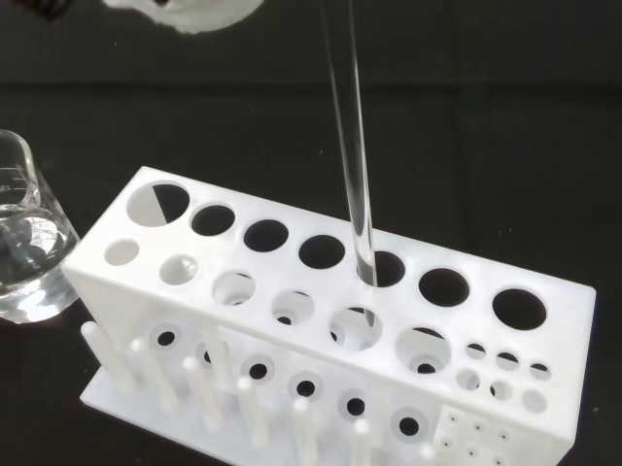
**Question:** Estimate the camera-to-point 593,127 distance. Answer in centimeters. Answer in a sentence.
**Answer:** I'd estimate 44.3 cm.

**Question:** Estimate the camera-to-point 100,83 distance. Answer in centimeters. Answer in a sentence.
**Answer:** I'd estimate 50.6 cm.

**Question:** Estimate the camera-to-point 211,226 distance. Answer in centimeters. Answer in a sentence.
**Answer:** I'd estimate 30.3 cm.

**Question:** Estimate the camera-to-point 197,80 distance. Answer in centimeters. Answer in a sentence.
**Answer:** I'd estimate 50.3 cm.

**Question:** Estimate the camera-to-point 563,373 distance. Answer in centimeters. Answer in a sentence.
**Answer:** I'd estimate 22.8 cm.

